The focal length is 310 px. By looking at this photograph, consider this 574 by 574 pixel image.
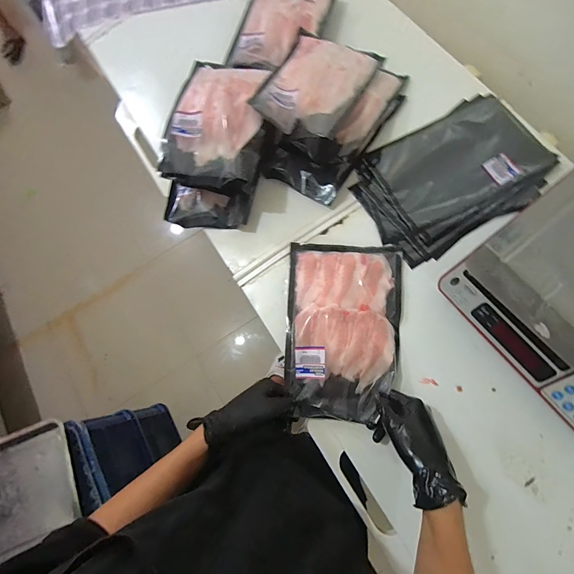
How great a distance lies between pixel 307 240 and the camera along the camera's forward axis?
0.58 meters

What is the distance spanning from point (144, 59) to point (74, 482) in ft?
3.77

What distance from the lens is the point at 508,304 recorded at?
391 millimetres

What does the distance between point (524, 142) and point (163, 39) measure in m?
0.82

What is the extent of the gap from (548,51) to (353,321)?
2.127 ft

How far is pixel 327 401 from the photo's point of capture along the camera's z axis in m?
0.50

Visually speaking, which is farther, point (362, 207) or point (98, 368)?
point (98, 368)

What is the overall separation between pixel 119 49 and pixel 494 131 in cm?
84.3

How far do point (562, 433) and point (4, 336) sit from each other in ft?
7.06

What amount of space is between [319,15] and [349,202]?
1.352ft

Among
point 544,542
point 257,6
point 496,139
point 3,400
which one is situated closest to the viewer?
point 544,542

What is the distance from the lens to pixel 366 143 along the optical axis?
58.8cm

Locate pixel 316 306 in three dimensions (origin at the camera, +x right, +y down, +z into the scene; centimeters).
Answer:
(5.1, 3.3, 53.2)

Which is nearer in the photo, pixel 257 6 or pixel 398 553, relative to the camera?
pixel 398 553

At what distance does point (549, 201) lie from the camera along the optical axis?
0.45 meters

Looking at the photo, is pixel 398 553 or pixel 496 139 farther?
pixel 496 139

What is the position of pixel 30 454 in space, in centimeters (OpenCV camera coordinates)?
(-76.1, 49.7, 94.3)

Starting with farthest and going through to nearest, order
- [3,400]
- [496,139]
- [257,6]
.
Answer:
[3,400] → [257,6] → [496,139]

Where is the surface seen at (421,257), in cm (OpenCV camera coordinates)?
(24.2, -5.2, 55.5)

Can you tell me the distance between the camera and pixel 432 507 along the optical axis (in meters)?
0.37

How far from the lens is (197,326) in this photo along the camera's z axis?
5.751ft

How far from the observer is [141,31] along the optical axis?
2.446 ft

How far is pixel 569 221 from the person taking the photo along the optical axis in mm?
440
